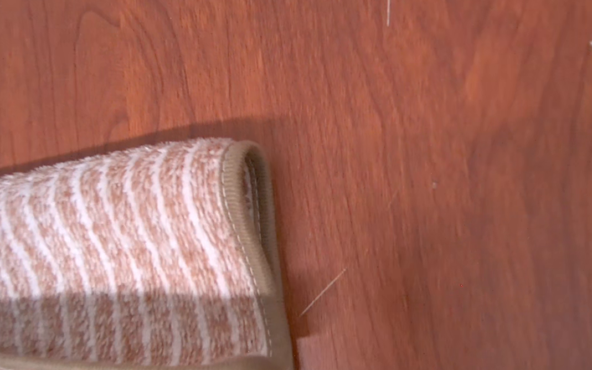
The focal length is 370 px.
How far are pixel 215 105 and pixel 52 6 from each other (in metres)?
0.10

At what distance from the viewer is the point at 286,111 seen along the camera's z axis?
6.30 inches

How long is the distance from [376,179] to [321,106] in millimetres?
36

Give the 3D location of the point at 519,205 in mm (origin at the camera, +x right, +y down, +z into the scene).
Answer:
(81, 7, 129)

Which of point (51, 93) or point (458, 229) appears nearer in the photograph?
point (458, 229)

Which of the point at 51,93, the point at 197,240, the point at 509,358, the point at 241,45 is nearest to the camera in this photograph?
the point at 509,358

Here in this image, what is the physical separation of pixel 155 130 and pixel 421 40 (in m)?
0.12

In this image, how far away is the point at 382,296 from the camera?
0.14m

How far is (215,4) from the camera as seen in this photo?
0.18m

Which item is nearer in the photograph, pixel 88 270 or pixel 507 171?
pixel 507 171

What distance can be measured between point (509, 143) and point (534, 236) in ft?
0.11

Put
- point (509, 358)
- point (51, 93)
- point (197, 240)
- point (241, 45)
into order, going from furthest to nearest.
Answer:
point (51, 93), point (241, 45), point (197, 240), point (509, 358)

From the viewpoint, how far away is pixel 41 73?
0.20m

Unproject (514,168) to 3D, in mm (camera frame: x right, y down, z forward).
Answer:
(80, -5, 131)

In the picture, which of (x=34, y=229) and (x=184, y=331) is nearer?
(x=184, y=331)

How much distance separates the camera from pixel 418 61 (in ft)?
0.48

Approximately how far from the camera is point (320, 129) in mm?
154

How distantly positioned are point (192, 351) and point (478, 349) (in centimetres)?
11.2

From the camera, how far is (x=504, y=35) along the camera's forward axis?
139 mm

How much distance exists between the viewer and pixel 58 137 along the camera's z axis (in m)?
0.19

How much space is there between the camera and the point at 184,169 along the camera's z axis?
0.497ft

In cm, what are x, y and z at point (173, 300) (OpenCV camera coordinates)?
(-5.1, 4.5, 15.5)

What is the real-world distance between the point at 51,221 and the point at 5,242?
0.092ft
